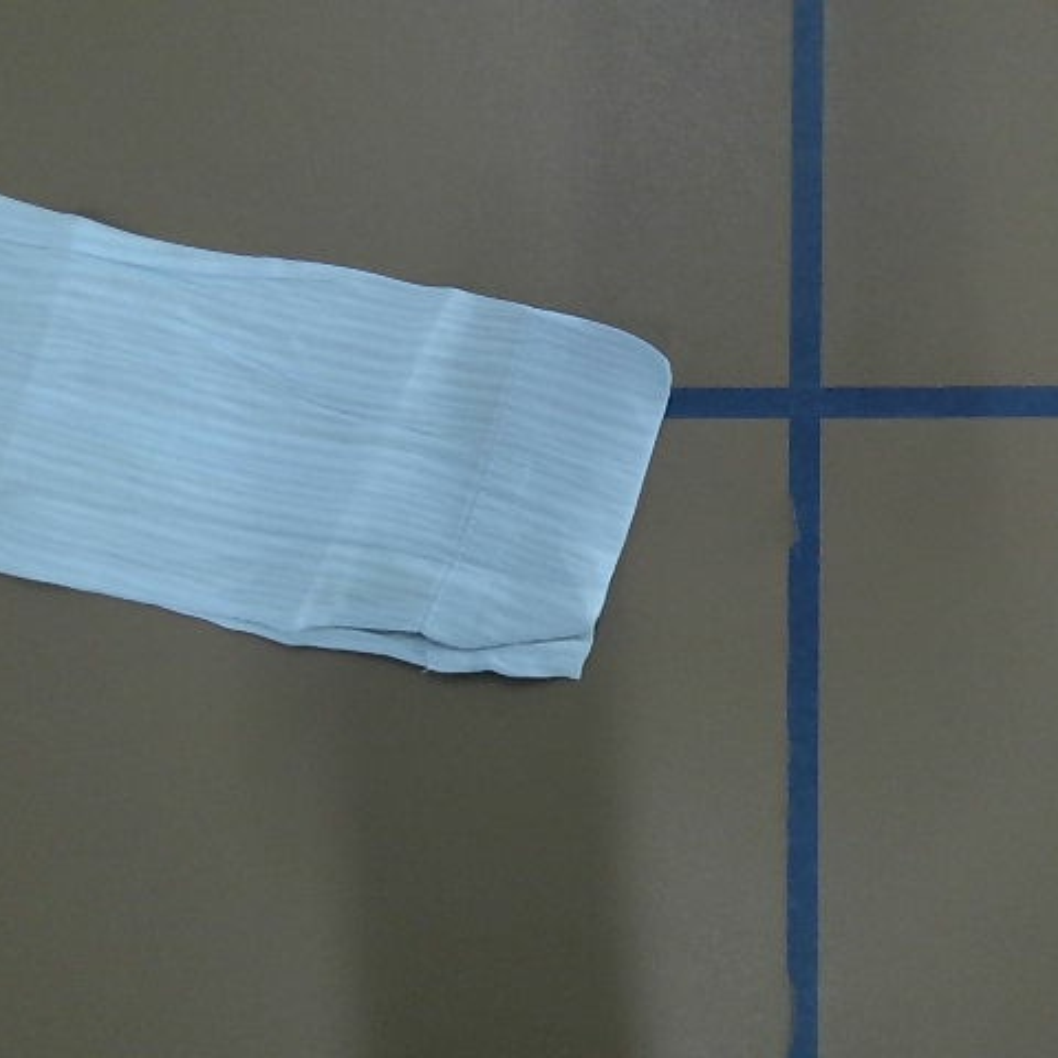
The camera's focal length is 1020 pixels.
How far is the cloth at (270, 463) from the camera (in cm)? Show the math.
Physical span ≈ 12.1 cm
Opposite edges: (235, 627), (313, 263)
Span in the image = sqrt((313 - 235)^2 + (627 - 263)^2) = 372 px
Distance = focal length * physical span / span in the image = 1020 * 12.1 / 372 = 33.2 cm
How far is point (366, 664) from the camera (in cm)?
33.0
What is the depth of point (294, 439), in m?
0.330
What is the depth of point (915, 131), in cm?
32.6
